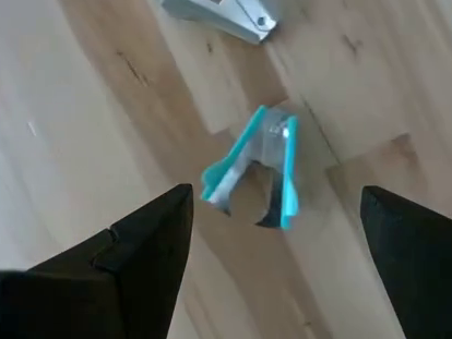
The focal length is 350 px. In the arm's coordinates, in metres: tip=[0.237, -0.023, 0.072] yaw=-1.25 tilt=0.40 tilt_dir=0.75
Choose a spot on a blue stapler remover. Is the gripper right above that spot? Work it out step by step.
Blue stapler remover: pixel (265, 143)
Going straight down, the gripper lands at: (290, 191)
Gap right in the picture ≈ -0.013 m
Gap up in the picture ≈ 0.022 m
Picture right, in the arm's axes = (cos(yaw), sin(yaw)) = (cos(-1.25), sin(-1.25)) = (0.315, -0.949)
Picture up, in the arm's axes = (-sin(yaw), cos(yaw)) = (0.949, 0.315)
Move = gap right × picture right + gap up × picture up = -0.013 × (0.315, -0.949) + 0.022 × (0.949, 0.315) = (0.017, 0.019) m
Target = tip + move = (0.237, -0.023) + (0.017, 0.019) = (0.254, -0.004) m
Length of the move = √(0.017² + 0.019²) = 0.025 m
Lined up (within 0.02 m)? 0.025 ≥ 0.02, so no
